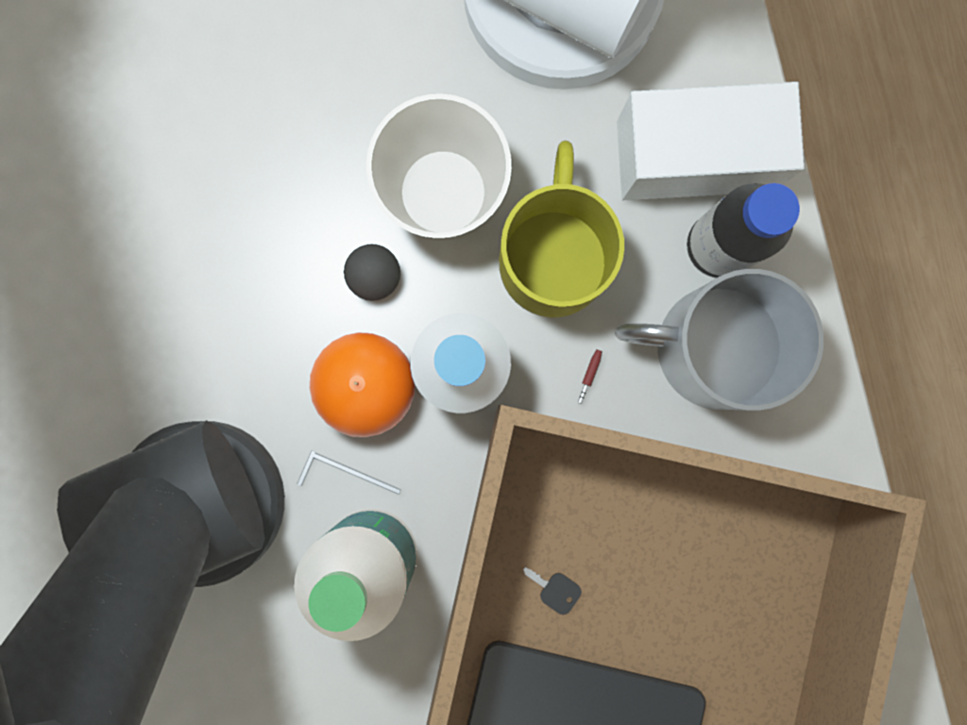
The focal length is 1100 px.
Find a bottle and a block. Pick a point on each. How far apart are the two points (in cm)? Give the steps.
Bottle: at (743, 228), depth ≈ 66.3 cm
Block: at (708, 140), depth ≈ 71.1 cm
Difference in the image plane ≈ 6.4 cm
Depth difference = 71.1 − 66.3 = 4.8 cm
Distance = √(difference in the image plane² + depth difference²) = √(6.4² + 4.8²) = 8.0 cm
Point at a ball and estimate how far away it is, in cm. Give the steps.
Pixel: (371, 272)
Opposite edges: (351, 251), (392, 292)
Size in pixels = √((392 − 351)² + (292 − 251)²) = 58 px
True size ≈ 3.9 cm
Depth = focal length × true size / size in pixels = 1100 × 3.9 / 58 = 74.0 cm
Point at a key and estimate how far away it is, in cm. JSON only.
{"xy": [557, 591], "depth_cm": 76.9}
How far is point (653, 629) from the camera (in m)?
0.772
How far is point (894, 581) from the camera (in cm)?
65.7
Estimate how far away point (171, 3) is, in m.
0.791
